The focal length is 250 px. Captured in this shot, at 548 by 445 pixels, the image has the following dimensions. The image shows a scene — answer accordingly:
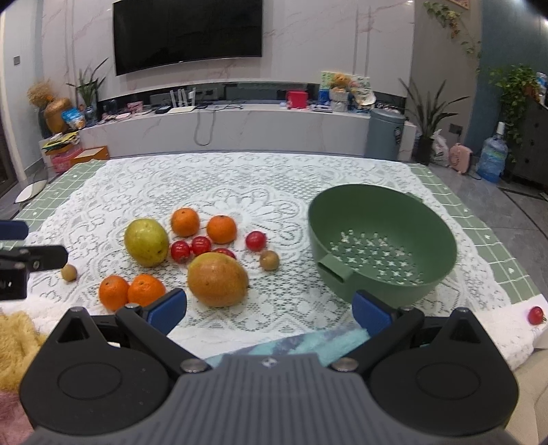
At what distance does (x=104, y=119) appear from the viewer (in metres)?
1.75

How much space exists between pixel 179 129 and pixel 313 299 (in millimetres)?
1806

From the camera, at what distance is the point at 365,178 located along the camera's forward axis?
0.57 metres

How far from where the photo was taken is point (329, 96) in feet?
5.72

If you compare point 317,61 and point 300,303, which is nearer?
point 300,303

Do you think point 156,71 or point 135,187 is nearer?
point 135,187

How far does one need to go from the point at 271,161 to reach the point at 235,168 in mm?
97

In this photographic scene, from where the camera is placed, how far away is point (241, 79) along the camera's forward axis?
1.73 metres

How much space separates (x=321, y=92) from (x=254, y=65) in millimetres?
554

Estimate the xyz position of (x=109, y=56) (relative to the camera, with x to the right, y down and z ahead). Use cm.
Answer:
(-136.5, -147.3, 147.8)

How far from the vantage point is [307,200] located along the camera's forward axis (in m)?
0.48

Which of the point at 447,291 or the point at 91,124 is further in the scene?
the point at 91,124

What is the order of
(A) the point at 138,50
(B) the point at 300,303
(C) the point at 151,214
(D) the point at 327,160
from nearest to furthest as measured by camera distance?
(B) the point at 300,303 → (C) the point at 151,214 → (D) the point at 327,160 → (A) the point at 138,50

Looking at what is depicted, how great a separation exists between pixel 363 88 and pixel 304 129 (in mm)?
610

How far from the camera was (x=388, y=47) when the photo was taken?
1479 mm

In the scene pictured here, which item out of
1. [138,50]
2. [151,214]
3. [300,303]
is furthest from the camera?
[138,50]

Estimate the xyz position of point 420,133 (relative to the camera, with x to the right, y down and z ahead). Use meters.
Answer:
(1.251, -0.807, 1.767)

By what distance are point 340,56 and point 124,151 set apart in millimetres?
1891

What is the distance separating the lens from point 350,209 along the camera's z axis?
370 millimetres

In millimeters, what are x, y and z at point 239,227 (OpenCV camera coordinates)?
(-48, -5, 410)

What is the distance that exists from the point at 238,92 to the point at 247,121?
1.209 feet

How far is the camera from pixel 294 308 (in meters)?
0.29

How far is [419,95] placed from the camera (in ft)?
5.46
